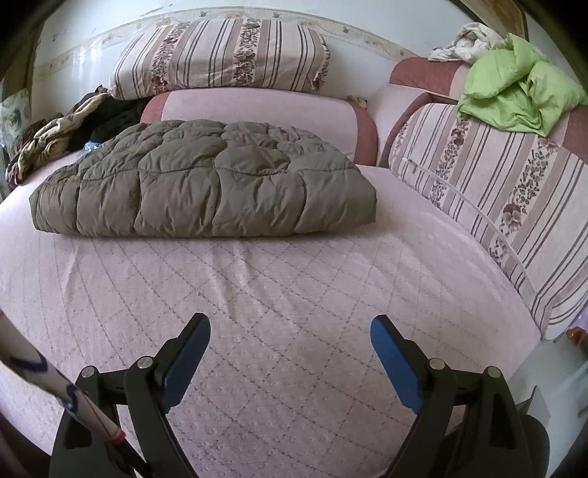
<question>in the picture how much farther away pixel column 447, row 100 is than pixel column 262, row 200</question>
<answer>23.8 cm</answer>
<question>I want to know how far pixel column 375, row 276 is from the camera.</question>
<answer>26.8 cm</answer>
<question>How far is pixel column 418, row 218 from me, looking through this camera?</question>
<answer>43.6 cm</answer>
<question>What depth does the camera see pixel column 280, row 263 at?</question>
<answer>26.5 cm</answer>
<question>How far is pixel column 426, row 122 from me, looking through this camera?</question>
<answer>54.0 cm</answer>
